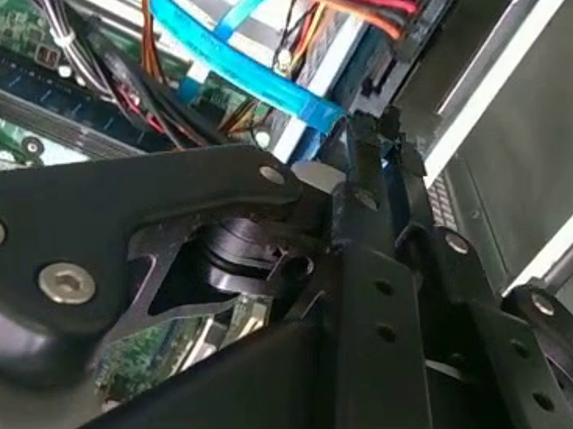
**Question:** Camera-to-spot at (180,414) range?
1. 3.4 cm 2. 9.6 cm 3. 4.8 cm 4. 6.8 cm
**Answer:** 4. 6.8 cm

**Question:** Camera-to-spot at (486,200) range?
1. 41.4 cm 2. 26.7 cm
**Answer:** 2. 26.7 cm

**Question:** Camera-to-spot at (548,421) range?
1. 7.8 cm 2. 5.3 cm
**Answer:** 1. 7.8 cm

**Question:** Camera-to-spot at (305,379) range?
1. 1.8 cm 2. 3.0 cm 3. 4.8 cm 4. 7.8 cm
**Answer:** 4. 7.8 cm

